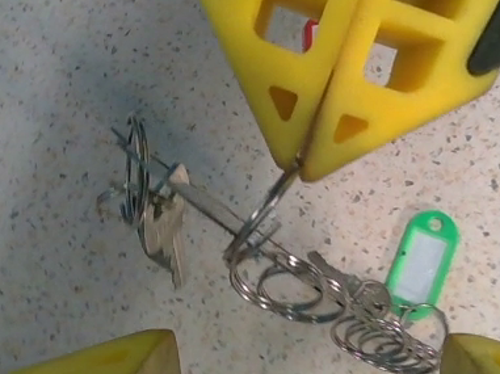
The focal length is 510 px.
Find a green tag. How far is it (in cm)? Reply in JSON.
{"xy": [420, 260], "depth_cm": 22.1}
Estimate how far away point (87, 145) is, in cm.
25.6
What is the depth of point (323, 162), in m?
0.09
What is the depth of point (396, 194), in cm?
23.2
